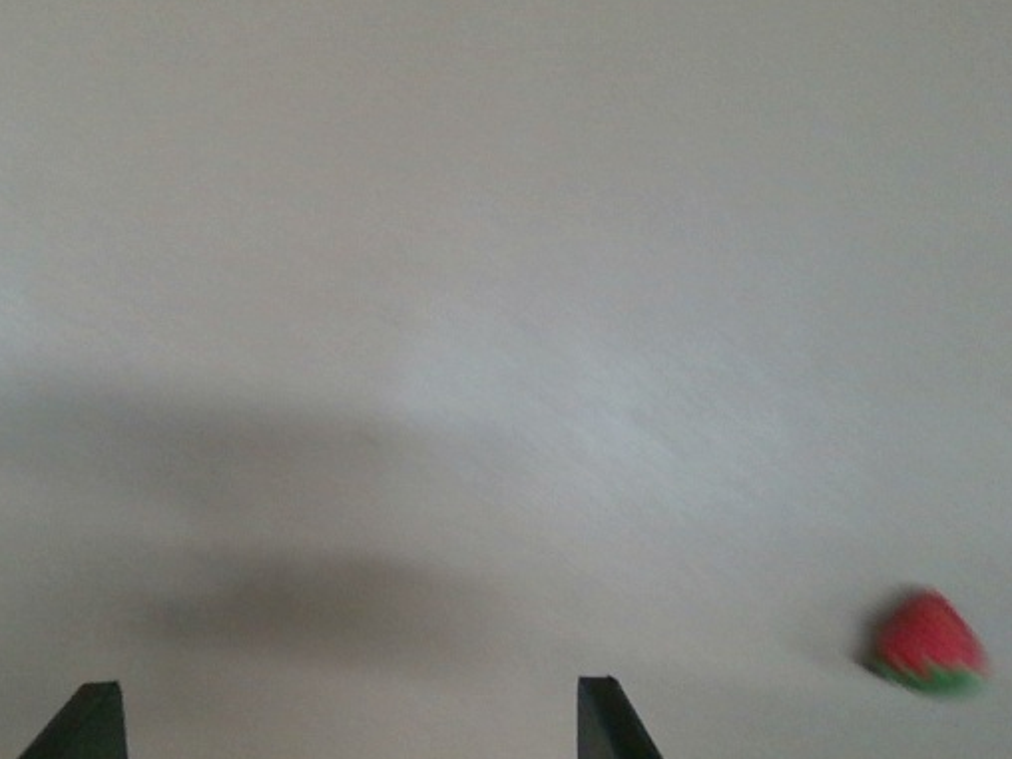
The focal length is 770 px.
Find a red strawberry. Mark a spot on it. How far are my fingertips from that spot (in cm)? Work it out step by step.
Where the fingertips would meet: at (352, 692), depth ≈ 16.4 cm
Red strawberry: at (927, 648), depth ≈ 27.3 cm
Forward = object depth - fingertip depth = 27.3 - 16.4 = 10.9 cm
Right of the fingertips ≈ 19.8 cm
Down from the fingertips ≈ 2.5 cm
Total distance = √(forward² + right² + down²) = √(10.9² + 19.8² + 2.5²) = 22.7 cm
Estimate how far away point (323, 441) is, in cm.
29.8
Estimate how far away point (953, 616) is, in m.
0.280
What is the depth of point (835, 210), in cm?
29.4
